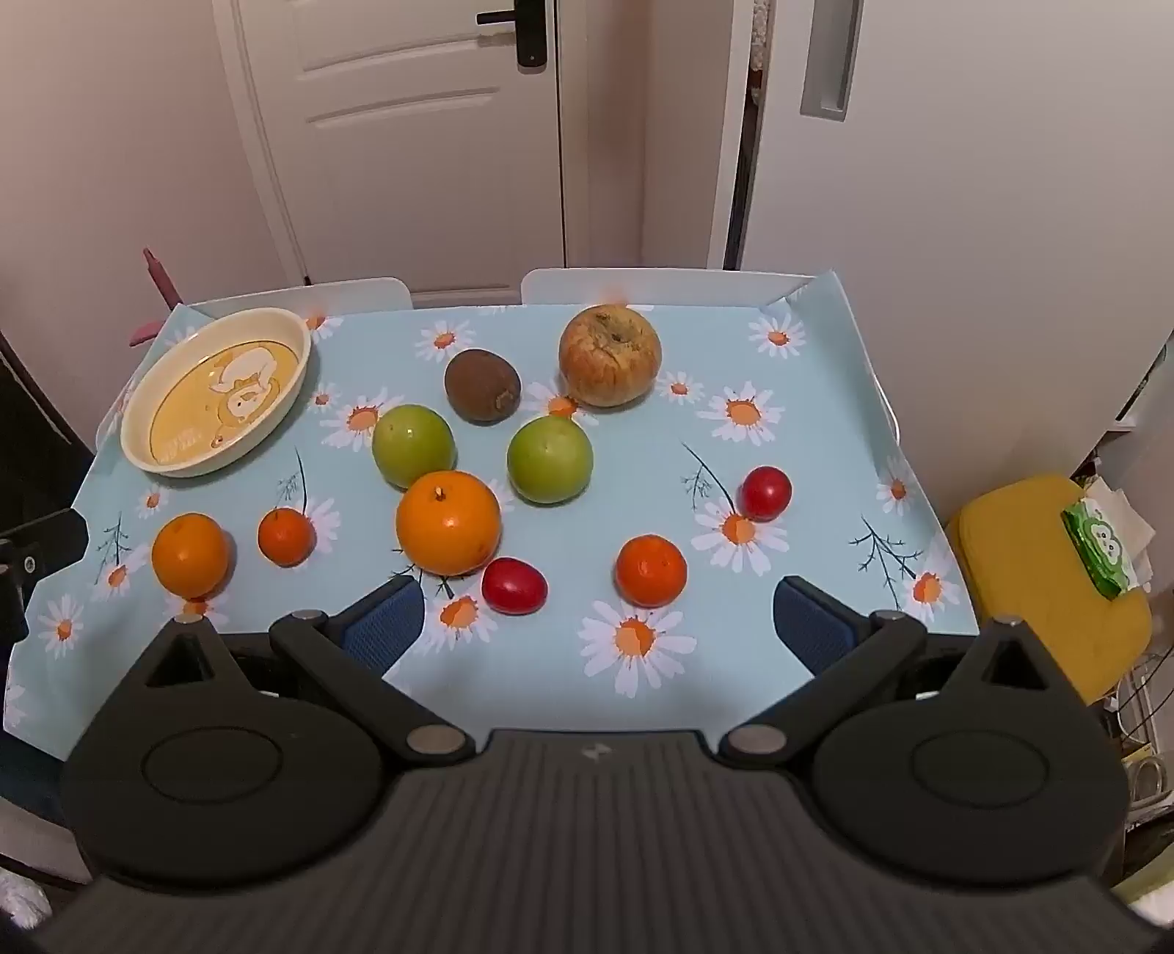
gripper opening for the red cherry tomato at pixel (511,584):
0.036 m
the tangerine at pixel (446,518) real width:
0.059 m
